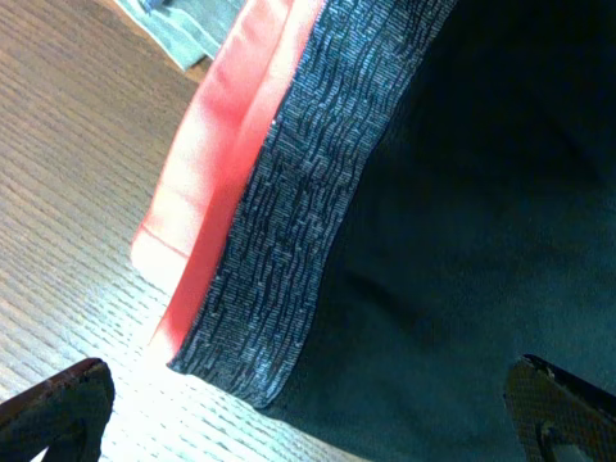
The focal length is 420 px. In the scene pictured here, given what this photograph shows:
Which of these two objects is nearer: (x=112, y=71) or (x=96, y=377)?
(x=96, y=377)

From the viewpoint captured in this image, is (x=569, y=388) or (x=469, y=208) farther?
(x=469, y=208)

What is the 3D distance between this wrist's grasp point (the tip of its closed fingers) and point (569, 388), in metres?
0.052

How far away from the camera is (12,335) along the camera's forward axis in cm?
17.6

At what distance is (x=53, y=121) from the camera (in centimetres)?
17.2

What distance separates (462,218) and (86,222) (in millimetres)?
158

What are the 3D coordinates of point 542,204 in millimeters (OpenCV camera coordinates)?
(100, -11, 177)

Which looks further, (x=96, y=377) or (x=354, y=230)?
(x=354, y=230)

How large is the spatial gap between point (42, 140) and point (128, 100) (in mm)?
40

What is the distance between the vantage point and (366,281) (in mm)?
176

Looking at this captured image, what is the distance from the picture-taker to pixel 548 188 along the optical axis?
6.94 inches

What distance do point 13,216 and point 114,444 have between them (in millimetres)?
106

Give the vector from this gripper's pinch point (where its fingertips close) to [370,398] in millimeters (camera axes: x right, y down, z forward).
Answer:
(26, 37, 79)

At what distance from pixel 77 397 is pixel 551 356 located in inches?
7.14

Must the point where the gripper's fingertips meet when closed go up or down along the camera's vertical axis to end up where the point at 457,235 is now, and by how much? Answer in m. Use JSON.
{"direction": "up", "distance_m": 0.032}

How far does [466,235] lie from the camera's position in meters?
0.177

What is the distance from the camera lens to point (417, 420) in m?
0.176

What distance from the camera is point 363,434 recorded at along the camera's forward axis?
0.571 ft

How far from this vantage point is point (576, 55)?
172 millimetres

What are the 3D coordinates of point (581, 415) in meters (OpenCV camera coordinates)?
(0.047, 0.032, 0.070)

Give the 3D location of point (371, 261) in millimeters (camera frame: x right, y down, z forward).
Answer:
(27, 13, 176)

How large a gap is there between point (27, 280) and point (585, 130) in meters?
0.244

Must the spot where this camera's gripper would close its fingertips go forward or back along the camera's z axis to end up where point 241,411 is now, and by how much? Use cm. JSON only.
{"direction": "forward", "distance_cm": 8.4}

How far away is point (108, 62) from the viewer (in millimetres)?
171

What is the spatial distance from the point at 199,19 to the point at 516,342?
0.600 ft
